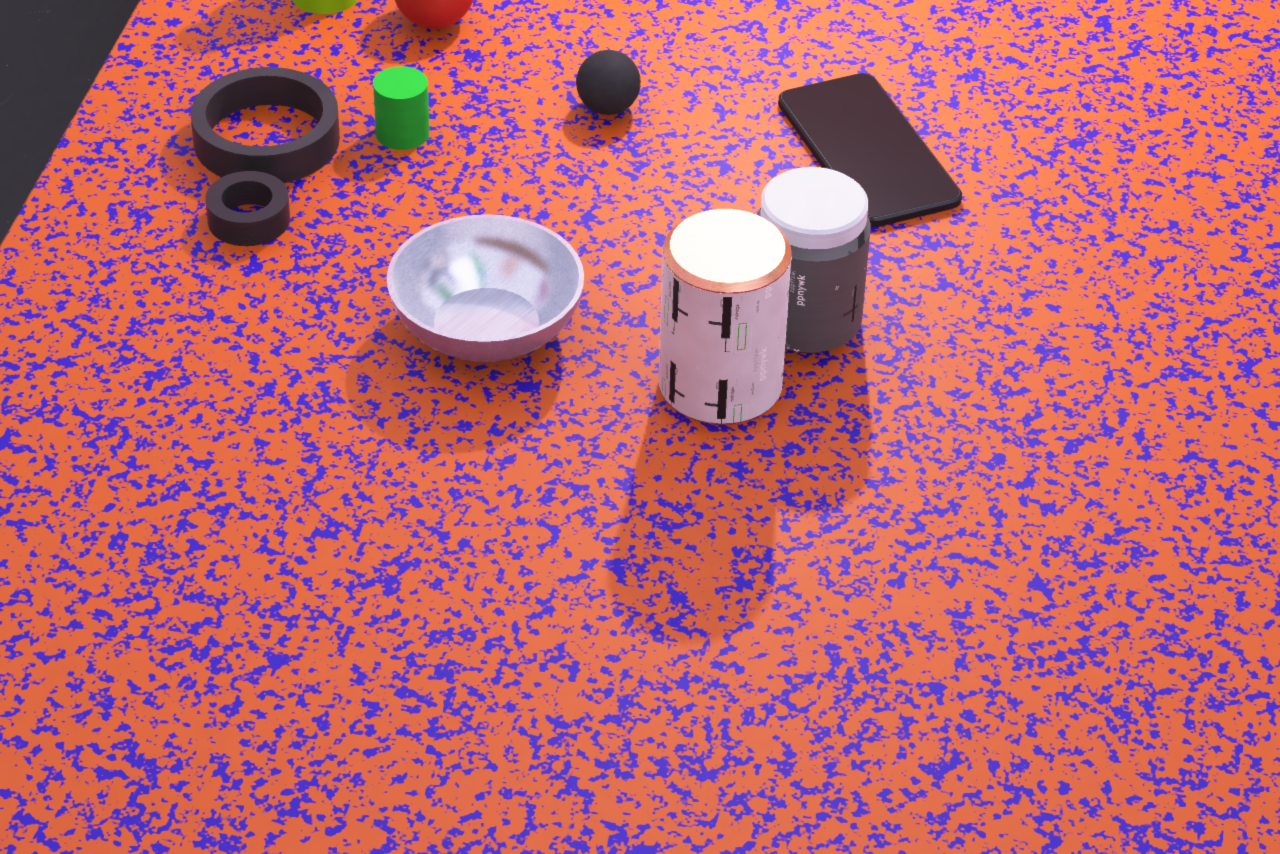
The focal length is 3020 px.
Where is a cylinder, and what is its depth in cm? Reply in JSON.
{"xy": [401, 108], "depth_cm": 194.9}
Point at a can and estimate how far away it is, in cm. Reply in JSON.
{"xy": [723, 316], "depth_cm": 172.2}
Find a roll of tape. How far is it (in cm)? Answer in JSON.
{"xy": [248, 222], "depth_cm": 188.4}
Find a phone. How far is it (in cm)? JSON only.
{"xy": [870, 147], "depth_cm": 197.0}
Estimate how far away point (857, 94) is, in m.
2.012
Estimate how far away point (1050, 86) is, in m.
2.037
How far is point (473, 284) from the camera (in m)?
1.864
